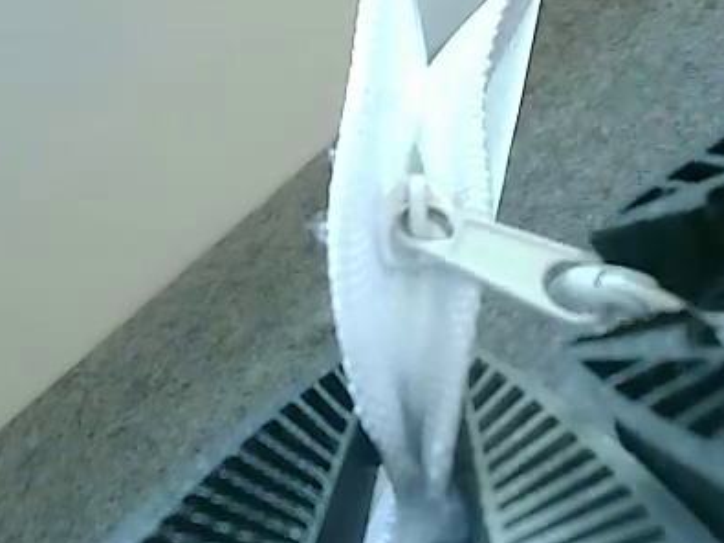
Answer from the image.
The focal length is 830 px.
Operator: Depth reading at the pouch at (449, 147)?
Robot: 124 millimeters
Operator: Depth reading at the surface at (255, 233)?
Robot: 479 millimeters
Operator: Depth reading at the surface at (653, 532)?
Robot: 88 millimeters
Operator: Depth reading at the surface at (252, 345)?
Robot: 407 millimeters
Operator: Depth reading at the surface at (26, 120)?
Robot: 418 millimeters
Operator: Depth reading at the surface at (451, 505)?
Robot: 120 millimeters
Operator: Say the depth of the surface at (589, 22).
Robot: 460 millimeters
